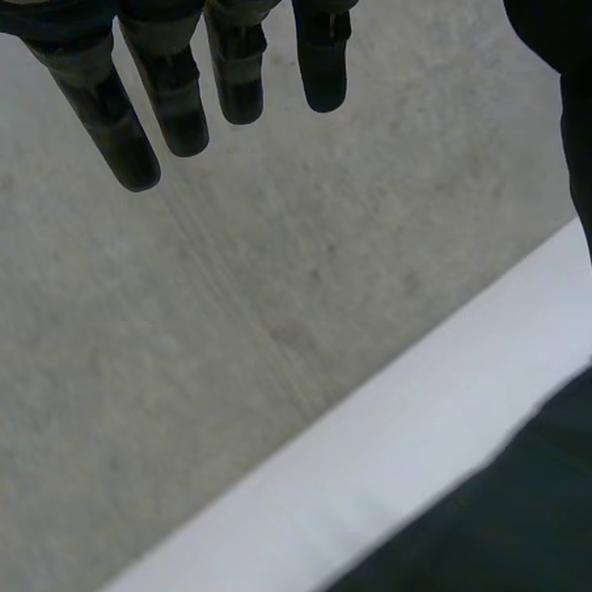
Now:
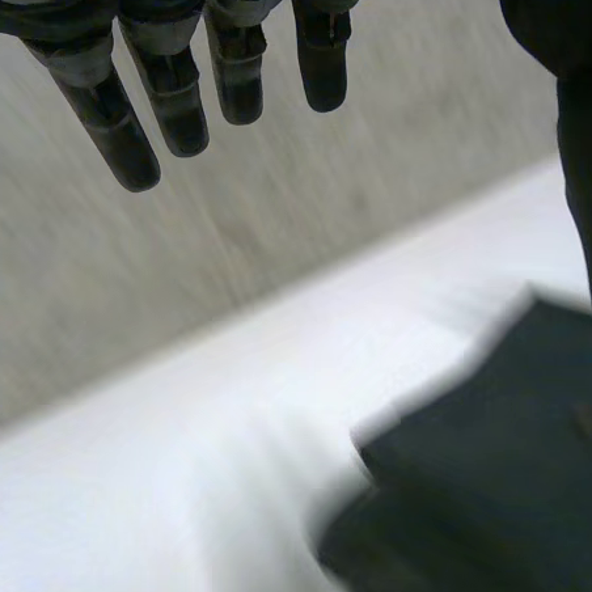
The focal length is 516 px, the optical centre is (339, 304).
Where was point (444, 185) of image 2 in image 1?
[494, 247]
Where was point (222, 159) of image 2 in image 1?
[263, 263]
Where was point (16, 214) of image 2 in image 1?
[61, 359]
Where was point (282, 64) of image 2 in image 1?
[306, 161]
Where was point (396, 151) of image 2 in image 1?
[437, 222]
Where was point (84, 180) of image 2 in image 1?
[127, 310]
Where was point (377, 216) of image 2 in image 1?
[434, 292]
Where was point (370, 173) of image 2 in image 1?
[416, 249]
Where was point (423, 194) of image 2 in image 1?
[475, 260]
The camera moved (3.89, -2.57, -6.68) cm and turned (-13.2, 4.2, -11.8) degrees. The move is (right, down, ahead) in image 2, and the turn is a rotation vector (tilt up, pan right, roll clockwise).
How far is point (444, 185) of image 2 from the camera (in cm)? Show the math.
Same point in image 1: (494, 247)
Lens distortion: small
Without the rotation = (494, 247) rotated by (13.2, -4.2, 11.8) degrees = (481, 155)
Shift in x = 481 − 444 = 37 px
Pixels from centre = 481 − 339 = 142 px
Depth = (focal length × move right − pixels from centre × move ahead) ÷ shift = (516 × 3.89 − 142 × (-6.68)) ÷ 37 = (2007.24 − (-948.56)) ÷ 37 = 2955.8 ÷ 37 = 79.9 cm
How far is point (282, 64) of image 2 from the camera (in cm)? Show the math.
Same point in image 1: (306, 161)
Lens distortion: small
Without the rotation = (306, 161) rotated by (13.2, -4.2, 11.8) degrees = (309, 13)
Shift in y = 13 − 64 = -51 px
Pixels from centre = 13 − 304 = -291 px
Depth = (focal length × move down − pixels from centre × move ahead) ÷ shift = (516 × (-2.57) − (-291) × (-6.68)) ÷ (-51) = (-1326.12 − 1943.88) ÷ (-51) = -3270 ÷ (-51) = 64.1 cm
